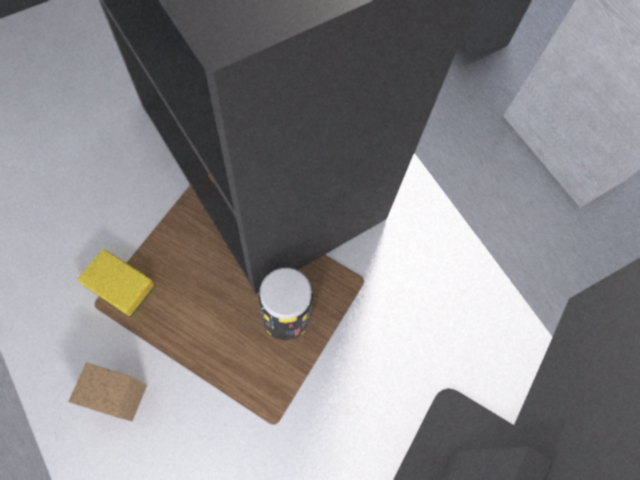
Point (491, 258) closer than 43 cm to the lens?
no
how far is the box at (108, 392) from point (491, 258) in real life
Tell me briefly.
It comes to 62.5 cm.
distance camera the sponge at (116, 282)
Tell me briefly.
Estimated at 82.6 cm.
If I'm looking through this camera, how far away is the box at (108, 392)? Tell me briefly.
The box at (108, 392) sits about 71.6 cm away.
